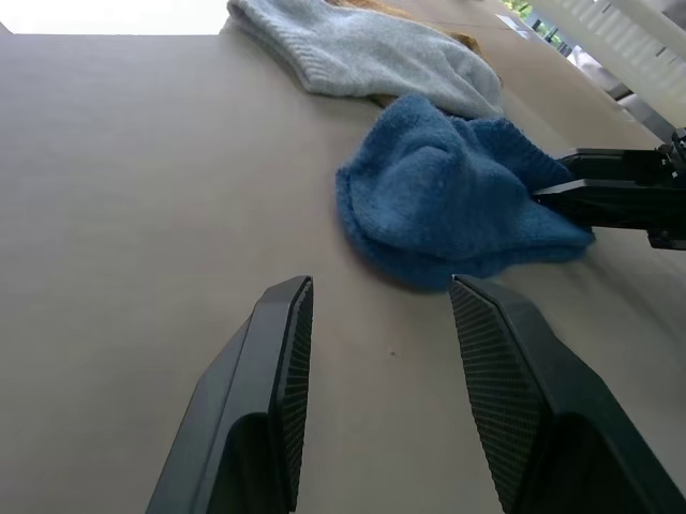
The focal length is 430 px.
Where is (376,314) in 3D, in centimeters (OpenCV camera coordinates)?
(1.2, 1.9, 14.6)

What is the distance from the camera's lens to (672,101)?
321 mm

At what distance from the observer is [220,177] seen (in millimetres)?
148

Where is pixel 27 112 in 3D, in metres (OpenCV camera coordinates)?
(-0.094, -0.044, 0.124)

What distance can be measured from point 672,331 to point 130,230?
10.97 inches

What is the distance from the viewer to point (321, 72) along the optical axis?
21.1 cm

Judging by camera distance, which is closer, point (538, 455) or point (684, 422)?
point (538, 455)

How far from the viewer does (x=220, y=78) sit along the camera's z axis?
0.184 meters

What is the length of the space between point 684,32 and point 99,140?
37.6cm

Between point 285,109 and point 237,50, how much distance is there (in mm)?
43

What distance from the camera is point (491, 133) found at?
21.7 cm

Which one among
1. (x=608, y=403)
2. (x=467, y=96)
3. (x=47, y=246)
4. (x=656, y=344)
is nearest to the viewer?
(x=608, y=403)

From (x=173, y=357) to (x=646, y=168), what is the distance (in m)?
0.263

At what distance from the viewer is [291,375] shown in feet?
0.232

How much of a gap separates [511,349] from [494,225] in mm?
129

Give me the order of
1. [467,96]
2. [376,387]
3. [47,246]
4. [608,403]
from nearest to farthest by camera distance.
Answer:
1. [608,403]
2. [47,246]
3. [376,387]
4. [467,96]

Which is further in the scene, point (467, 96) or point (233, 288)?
point (467, 96)

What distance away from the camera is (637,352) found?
0.209 m

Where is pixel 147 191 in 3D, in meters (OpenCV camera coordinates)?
(-0.061, -0.022, 0.130)

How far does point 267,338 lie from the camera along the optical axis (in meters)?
0.076

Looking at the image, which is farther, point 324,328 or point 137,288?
point 324,328

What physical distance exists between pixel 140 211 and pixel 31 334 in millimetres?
46

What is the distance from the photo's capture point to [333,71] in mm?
216
